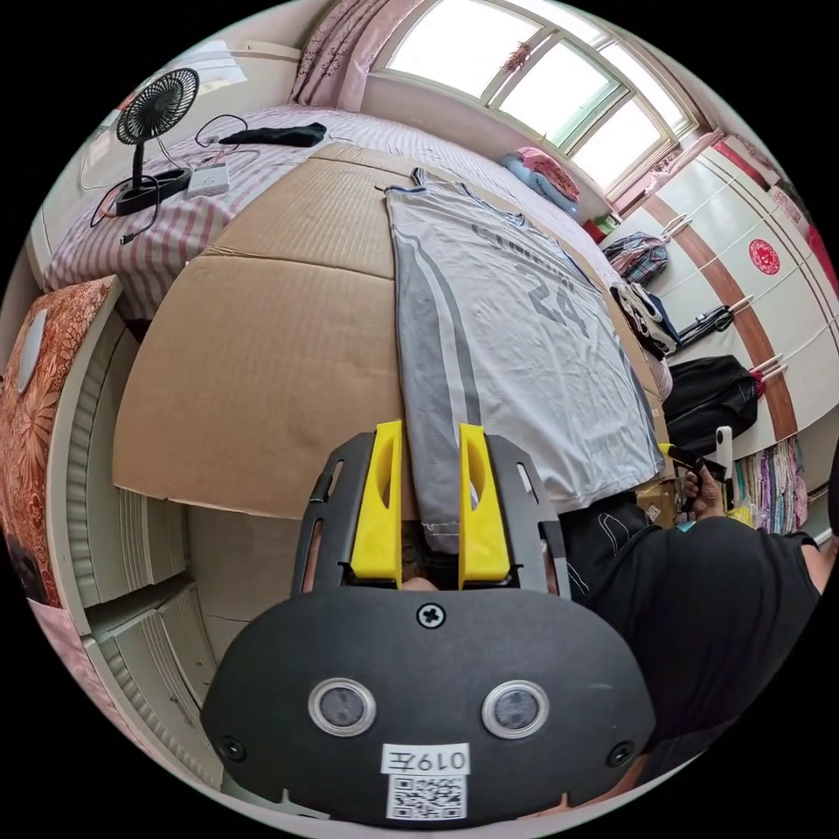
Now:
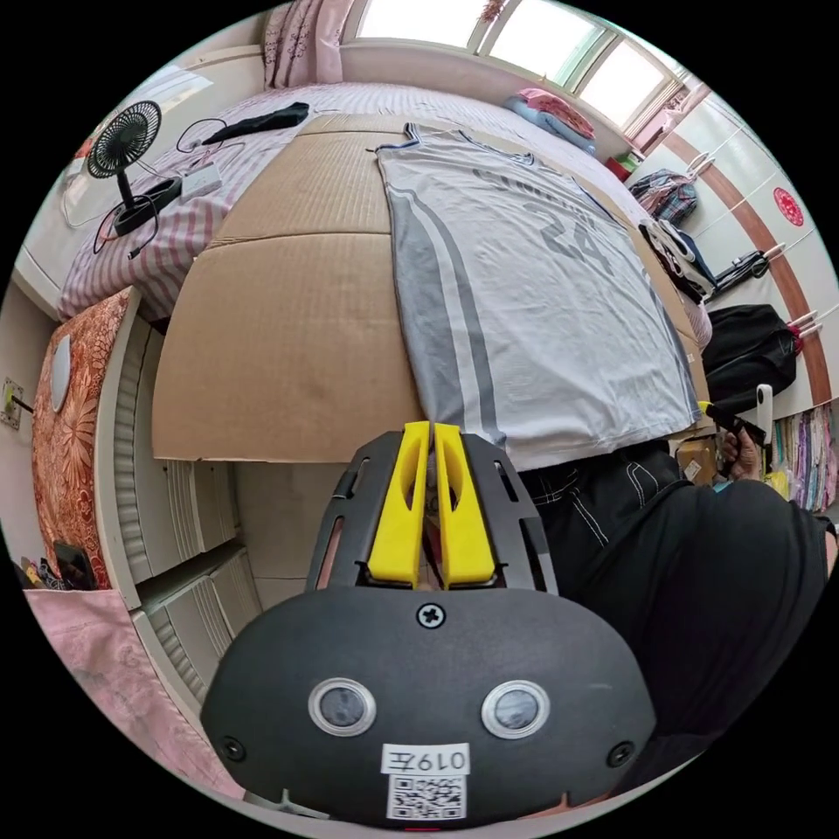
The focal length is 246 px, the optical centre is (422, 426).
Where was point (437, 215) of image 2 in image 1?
[438, 267]
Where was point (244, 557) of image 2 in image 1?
[193, 592]
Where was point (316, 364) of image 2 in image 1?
[309, 409]
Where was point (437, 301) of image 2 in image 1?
[435, 356]
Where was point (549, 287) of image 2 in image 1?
[535, 349]
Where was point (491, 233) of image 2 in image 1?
[486, 292]
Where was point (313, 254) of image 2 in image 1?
[314, 287]
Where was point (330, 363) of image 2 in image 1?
[324, 409]
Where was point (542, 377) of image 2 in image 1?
[528, 438]
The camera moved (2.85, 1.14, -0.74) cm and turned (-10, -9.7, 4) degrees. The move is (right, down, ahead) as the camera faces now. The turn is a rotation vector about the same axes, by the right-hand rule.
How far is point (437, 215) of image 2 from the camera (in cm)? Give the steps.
Same point in image 1: (438, 267)
Lens distortion: too large to triangulate
Depth ≈ 23.9 cm
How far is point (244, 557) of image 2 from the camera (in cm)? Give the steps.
Same point in image 1: (193, 592)
Lens distortion: too large to triangulate
Depth ≈ 59.7 cm
